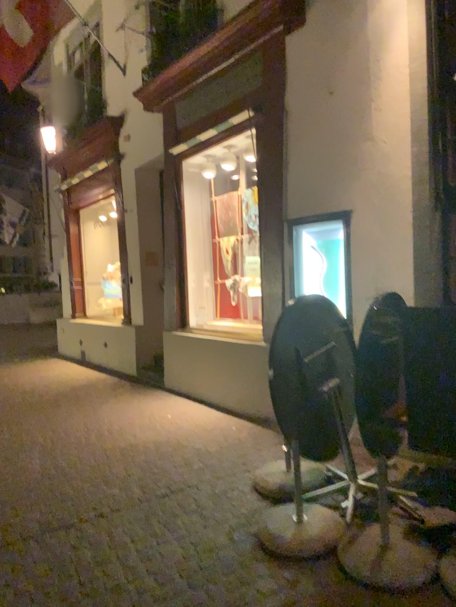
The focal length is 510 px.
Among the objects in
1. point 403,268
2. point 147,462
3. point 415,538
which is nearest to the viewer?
point 415,538

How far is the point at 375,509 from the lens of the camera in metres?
2.49

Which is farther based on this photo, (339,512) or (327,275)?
(327,275)

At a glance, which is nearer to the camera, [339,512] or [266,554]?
[266,554]

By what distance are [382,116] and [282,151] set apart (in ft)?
3.29

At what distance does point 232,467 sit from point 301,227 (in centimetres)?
201

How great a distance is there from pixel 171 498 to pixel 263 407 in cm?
159

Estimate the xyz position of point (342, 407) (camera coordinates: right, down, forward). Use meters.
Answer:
(0.74, 0.72, 3.27)

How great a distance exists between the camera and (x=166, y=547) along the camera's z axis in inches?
106

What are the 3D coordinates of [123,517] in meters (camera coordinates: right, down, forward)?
(-0.62, 1.32, 3.04)

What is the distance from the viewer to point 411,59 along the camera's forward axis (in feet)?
11.2

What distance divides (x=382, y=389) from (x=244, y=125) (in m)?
3.00

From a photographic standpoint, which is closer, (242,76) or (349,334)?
(349,334)

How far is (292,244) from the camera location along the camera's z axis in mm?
4391

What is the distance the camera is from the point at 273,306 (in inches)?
178

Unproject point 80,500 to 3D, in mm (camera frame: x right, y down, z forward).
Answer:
(-951, 1326, 3291)

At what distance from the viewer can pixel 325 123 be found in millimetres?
3955

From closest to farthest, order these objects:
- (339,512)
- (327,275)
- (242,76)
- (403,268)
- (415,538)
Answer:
1. (415,538)
2. (339,512)
3. (403,268)
4. (327,275)
5. (242,76)

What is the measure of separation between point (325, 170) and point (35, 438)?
342 centimetres

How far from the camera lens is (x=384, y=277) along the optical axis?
362 centimetres

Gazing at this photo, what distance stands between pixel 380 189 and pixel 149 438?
2.76 metres

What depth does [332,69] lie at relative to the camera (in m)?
3.88

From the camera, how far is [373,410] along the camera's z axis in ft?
9.33
